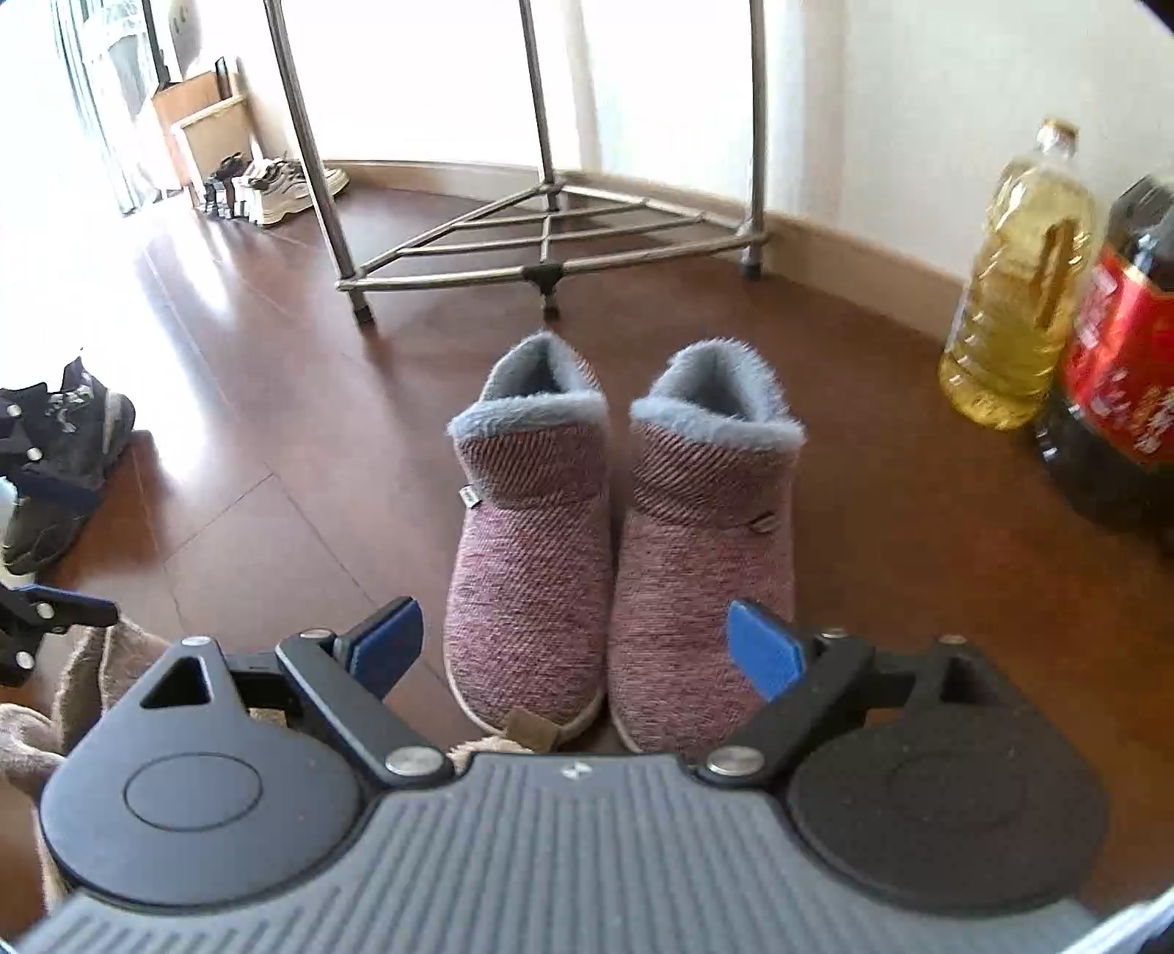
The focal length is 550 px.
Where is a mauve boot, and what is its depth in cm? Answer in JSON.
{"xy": [715, 435], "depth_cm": 20.9}
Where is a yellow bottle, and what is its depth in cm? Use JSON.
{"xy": [1017, 306], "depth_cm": 27.8}
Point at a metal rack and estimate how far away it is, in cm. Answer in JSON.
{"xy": [748, 233], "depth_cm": 50.4}
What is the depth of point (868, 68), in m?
0.37
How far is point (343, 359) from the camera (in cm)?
53.7
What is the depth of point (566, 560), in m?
0.25
